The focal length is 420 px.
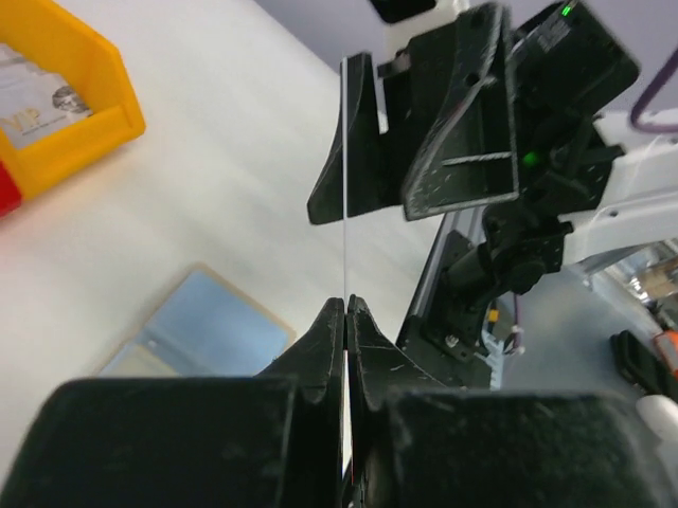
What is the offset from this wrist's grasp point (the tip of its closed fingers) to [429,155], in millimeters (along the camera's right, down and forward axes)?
(38, -65, 39)

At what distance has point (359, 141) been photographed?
0.252 m

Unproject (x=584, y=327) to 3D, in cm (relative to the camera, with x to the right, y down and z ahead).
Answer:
(37.9, 11.5, 64.8)

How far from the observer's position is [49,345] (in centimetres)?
25.8

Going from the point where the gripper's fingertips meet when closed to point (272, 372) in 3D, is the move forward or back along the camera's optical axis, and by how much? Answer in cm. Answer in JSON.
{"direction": "back", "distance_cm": 6.7}

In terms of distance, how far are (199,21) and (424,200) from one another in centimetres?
49.5

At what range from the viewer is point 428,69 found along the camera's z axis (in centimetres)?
24.2

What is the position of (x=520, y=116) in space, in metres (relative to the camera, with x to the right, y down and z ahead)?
(0.128, -0.100, 0.298)

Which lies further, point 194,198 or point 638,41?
point 638,41

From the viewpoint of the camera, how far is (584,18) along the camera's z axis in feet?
0.809

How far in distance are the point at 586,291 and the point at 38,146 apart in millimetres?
788

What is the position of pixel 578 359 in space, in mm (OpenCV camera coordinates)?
(336, 150, 588)

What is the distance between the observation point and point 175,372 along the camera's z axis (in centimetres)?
28.6

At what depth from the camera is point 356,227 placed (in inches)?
18.96

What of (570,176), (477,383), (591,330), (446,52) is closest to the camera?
(446,52)

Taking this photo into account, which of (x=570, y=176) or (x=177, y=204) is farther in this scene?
(x=177, y=204)

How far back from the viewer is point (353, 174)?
24.7cm

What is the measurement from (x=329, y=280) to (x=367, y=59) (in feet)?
0.711

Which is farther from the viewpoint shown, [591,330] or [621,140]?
[591,330]

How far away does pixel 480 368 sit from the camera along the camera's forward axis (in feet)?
1.499

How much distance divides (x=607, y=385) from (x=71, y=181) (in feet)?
2.293

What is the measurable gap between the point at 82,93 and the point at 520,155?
1.185ft

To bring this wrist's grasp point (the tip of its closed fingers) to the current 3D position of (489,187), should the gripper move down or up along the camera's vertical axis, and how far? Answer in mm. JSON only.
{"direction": "up", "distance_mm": 55}

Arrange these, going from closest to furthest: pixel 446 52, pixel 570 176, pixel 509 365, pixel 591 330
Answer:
1. pixel 446 52
2. pixel 570 176
3. pixel 509 365
4. pixel 591 330

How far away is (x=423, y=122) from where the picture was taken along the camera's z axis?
251 mm

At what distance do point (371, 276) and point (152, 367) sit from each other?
0.790 ft

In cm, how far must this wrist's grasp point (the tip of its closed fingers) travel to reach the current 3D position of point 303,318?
23.1
